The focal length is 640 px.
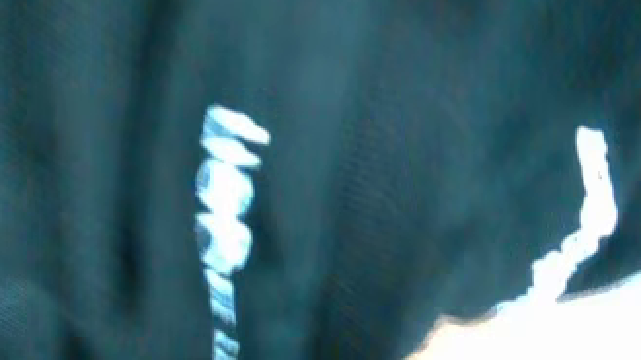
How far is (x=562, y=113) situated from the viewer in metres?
0.166

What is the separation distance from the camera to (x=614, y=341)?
195 millimetres

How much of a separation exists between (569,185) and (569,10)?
0.045 metres

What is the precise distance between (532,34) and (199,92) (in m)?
0.083

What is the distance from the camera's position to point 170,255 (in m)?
0.157

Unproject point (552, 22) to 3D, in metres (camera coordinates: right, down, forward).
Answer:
(0.057, -0.039, 0.160)

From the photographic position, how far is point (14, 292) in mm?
157

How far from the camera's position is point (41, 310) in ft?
0.521

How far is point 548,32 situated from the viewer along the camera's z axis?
0.160m

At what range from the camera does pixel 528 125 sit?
0.165 metres

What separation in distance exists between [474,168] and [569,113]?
1.13 inches

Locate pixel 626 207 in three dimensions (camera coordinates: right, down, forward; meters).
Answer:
(0.084, 0.008, 0.179)

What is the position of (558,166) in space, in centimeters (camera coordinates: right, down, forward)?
(6.2, -0.4, 17.0)

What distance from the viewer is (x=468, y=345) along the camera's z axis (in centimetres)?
18.7

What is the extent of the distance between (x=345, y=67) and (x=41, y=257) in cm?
8.8

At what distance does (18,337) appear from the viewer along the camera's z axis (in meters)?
0.160
